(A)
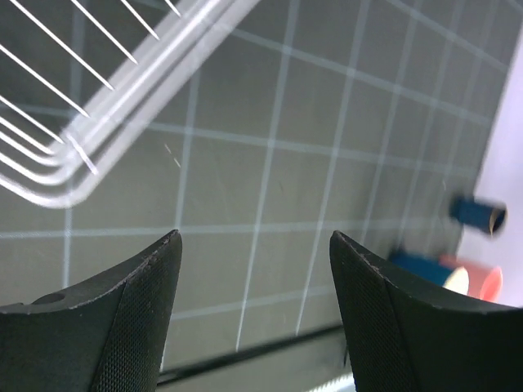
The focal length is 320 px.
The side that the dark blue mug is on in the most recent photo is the right.
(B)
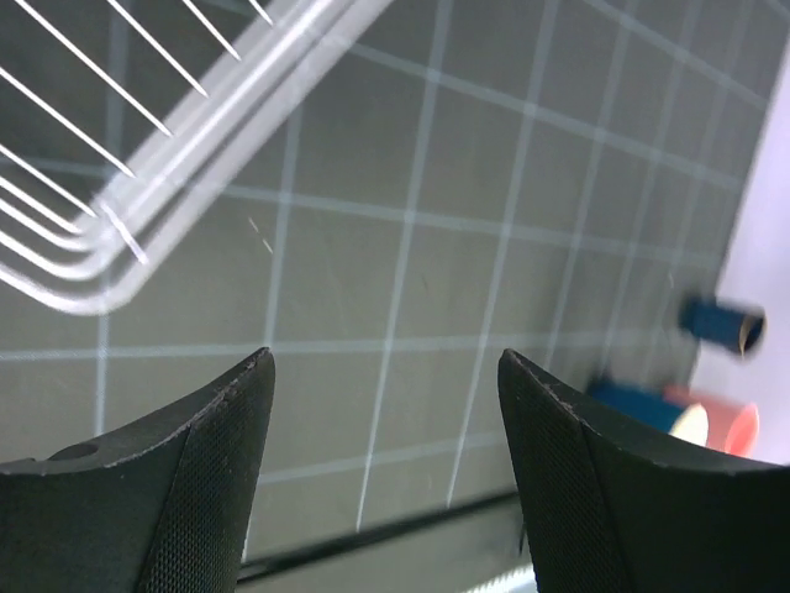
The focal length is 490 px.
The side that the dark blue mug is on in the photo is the right.
